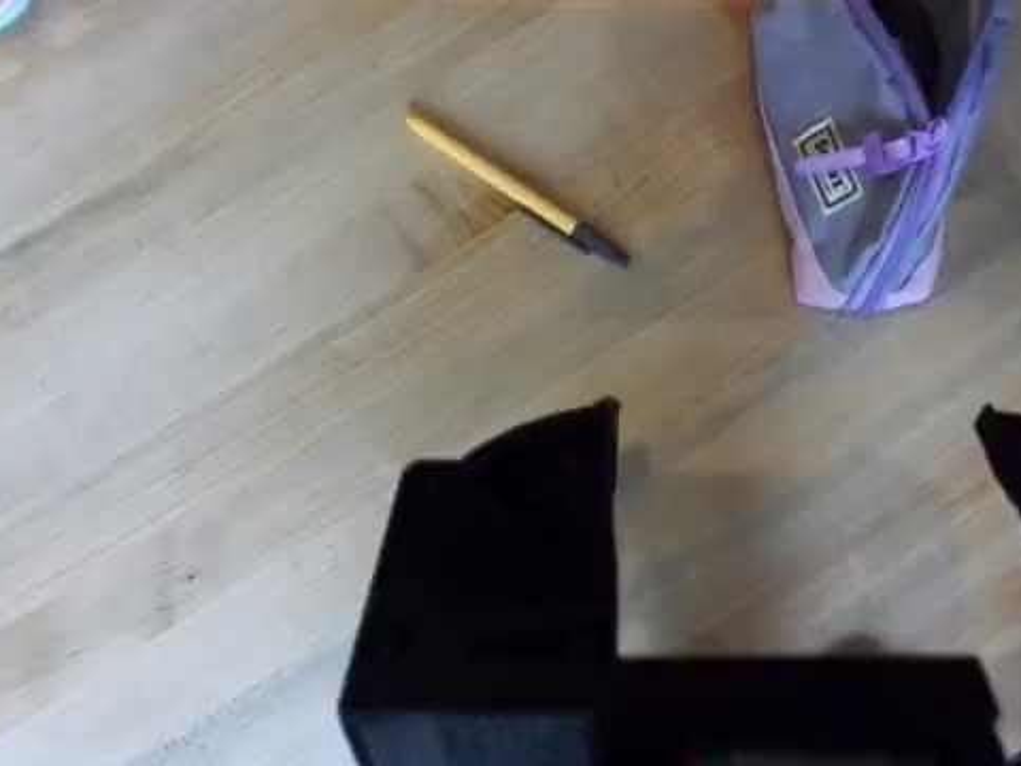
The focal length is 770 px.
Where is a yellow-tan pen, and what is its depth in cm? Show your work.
Position in the image: (581, 235)
Opposite edges: (407, 119), (624, 265)
Apparent size = √((624 − 407)² + (265 − 119)²) = 262 px
Actual size ≈ 14.4 cm
Depth = focal length × actual size / apparent size = 770 × 14.4 / 262 = 42.3 cm
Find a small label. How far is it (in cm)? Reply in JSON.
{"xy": [837, 190], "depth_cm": 36.2}
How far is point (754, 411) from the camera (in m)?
0.396
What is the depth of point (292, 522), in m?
0.396
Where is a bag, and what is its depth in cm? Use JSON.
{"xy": [875, 67], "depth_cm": 34.8}
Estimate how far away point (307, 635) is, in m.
0.387
